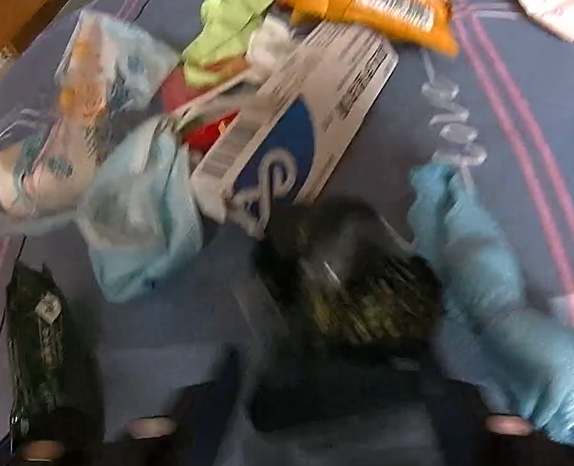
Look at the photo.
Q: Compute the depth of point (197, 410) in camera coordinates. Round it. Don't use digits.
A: Three inches.
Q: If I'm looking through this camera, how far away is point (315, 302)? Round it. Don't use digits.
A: Five inches.
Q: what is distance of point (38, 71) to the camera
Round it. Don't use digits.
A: Sixteen inches.
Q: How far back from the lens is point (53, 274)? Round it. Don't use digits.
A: Eight inches.
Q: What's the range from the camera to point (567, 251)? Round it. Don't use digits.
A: Five inches.
